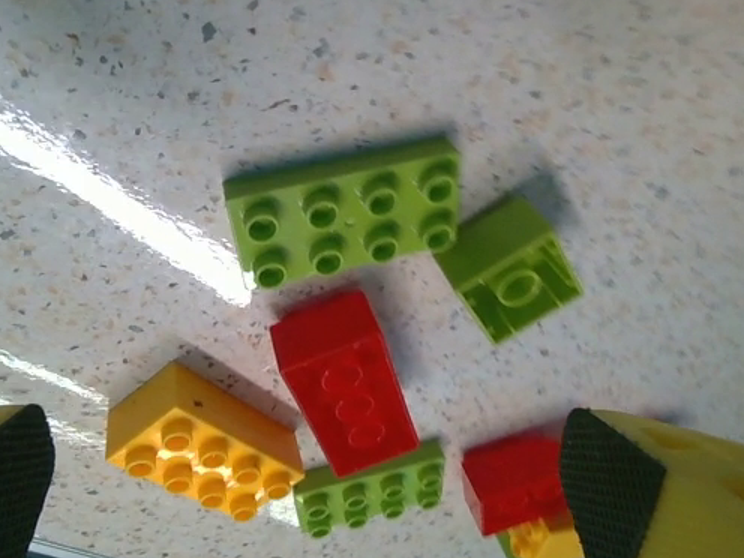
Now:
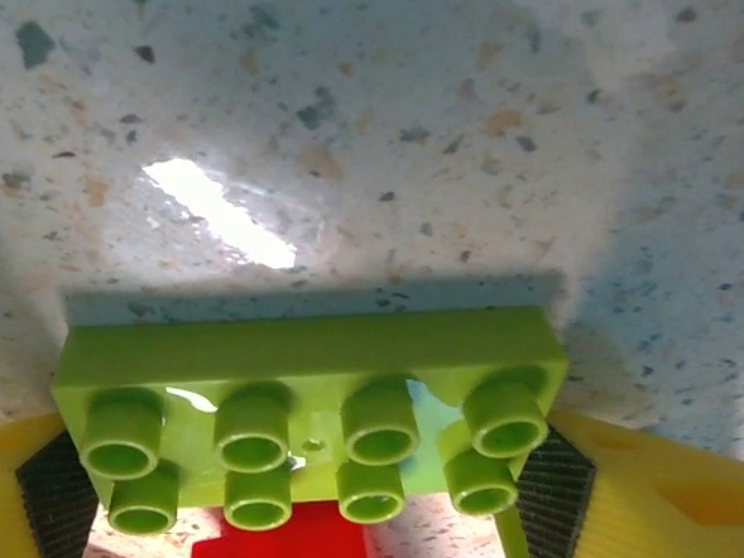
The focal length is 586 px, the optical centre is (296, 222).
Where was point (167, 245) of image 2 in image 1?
[257, 123]
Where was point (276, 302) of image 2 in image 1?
[308, 151]
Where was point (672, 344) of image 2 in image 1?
[503, 158]
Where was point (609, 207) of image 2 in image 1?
[452, 83]
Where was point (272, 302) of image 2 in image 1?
[306, 151]
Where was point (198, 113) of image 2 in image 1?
[273, 55]
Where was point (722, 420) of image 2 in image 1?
[545, 209]
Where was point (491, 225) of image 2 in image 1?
[401, 97]
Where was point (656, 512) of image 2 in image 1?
on the gripper
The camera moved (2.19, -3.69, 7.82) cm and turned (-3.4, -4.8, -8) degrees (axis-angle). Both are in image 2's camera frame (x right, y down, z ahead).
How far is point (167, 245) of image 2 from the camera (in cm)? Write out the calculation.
In image 1: (257, 123)
Lens distortion: small
Without the rotation = (257, 123) rotated by (3.4, 4.8, 8) degrees = (323, 86)
Shift in y = 86 - 245 = -159 px
Pixels from centre = 86 - 222 = -136 px
Depth = (focal length * move down - pixels from centre * move ahead) / shift = (586 * (-3.69) - (-136) * 7.82) / (-159) = (-2162.34 - (-1063.52)) / (-159) = -1098.82 / (-159) = 6.9 cm
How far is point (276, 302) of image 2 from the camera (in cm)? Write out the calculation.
In image 1: (308, 151)
Lens distortion: small
Without the rotation = (308, 151) rotated by (3.4, 4.8, 8) degrees = (370, 121)
Shift in y = 121 - 302 = -181 px
Pixels from centre = 121 - 222 = -101 px
Depth = (focal length * move down - pixels from centre * move ahead) / shift = (586 * (-3.69) - (-101) * 7.82) / (-181) = (-2162.34 - (-789.82)) / (-181) = -1372.52 / (-181) = 7.6 cm
